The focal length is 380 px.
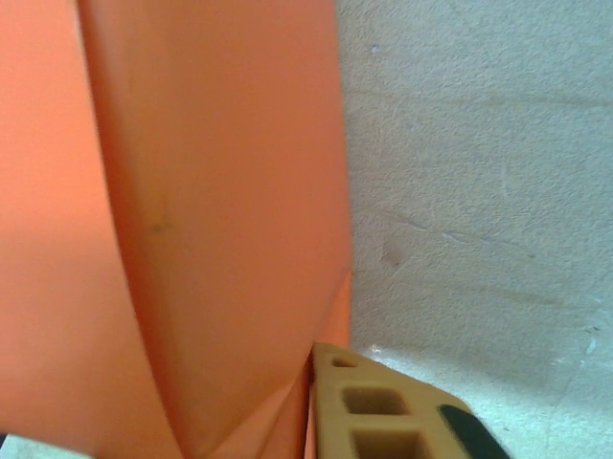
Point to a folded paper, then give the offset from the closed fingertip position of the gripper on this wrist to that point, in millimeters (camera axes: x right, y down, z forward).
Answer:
(211,191), offset (-13, -39, -44)

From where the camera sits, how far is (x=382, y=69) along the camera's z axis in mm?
90

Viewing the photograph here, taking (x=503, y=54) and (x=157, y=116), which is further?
(x=503, y=54)

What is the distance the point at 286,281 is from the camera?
69mm

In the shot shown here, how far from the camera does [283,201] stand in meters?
0.068

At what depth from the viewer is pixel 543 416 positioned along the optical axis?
0.304ft

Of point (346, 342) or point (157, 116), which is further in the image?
point (346, 342)

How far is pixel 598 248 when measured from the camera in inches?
3.20

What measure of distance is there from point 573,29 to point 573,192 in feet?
0.109

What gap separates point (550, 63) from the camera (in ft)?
0.255

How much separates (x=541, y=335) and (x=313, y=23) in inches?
3.49

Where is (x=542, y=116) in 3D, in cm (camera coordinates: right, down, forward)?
(5.1, -2.4, 8.0)

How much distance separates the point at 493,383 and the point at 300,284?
0.061m

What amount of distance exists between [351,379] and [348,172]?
5.0cm

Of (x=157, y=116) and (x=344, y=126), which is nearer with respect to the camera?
(x=157, y=116)

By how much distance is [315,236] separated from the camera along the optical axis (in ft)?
0.266

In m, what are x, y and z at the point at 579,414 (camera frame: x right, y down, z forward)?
(0.066, 0.045, 0.090)

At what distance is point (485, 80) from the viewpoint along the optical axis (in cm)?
8.3
